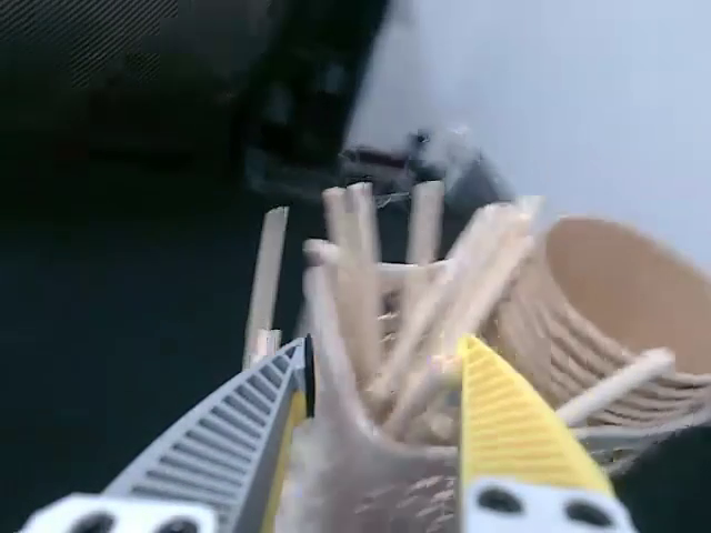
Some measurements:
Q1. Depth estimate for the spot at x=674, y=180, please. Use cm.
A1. Depth: 94.5 cm.

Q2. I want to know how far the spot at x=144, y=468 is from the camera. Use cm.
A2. It's 8.3 cm away.

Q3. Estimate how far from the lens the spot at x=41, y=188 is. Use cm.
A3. I'd estimate 40.2 cm.

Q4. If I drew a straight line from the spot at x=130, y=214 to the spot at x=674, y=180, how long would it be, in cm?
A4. I get 96.1 cm.

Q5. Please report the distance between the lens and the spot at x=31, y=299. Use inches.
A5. The depth is 12.9 in.

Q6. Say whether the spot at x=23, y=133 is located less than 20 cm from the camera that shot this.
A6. No.

